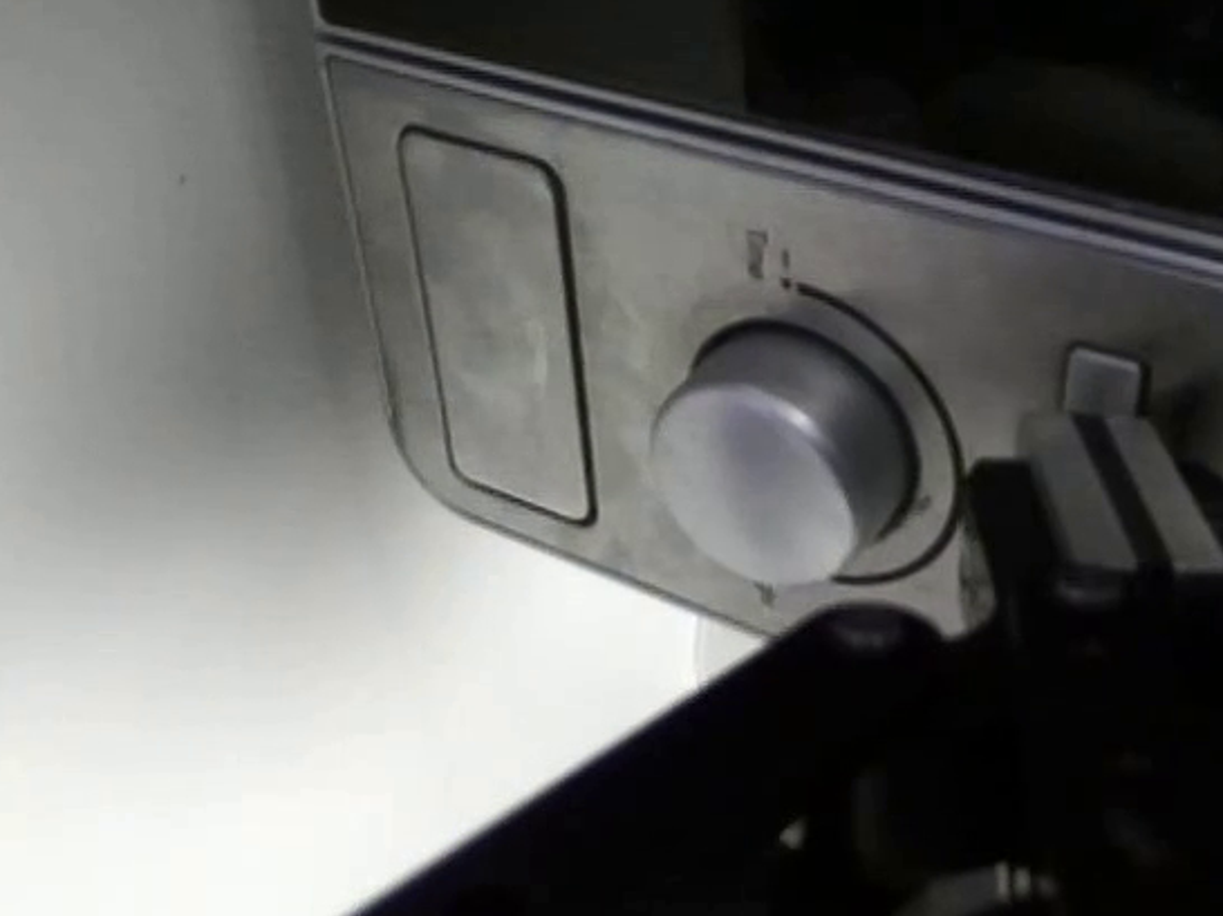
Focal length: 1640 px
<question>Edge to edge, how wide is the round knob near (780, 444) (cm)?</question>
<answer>2.8</answer>
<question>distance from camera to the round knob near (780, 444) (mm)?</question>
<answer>184</answer>
